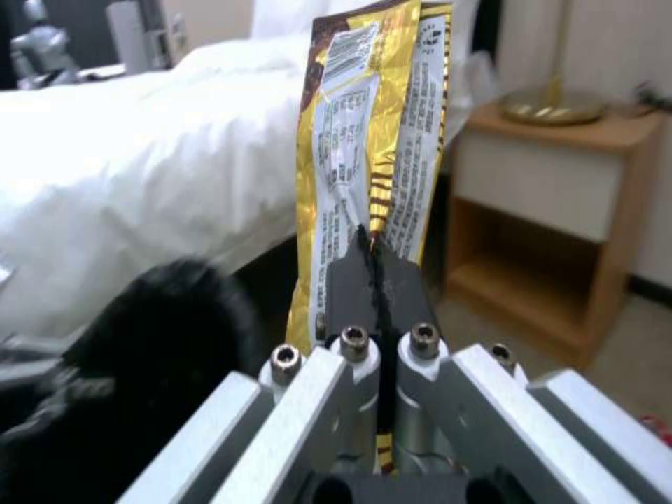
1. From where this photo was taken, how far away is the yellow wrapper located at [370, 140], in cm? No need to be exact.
Roughly 17 cm.
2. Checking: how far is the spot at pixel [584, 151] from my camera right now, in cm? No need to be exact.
Depth: 70 cm.
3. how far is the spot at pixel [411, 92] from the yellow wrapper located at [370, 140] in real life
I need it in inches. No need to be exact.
Somewhere around 1 in.
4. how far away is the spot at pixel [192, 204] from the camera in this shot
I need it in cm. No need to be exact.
About 55 cm from the camera.
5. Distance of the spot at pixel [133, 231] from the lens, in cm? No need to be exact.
51 cm.
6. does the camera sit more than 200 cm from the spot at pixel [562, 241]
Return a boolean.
False
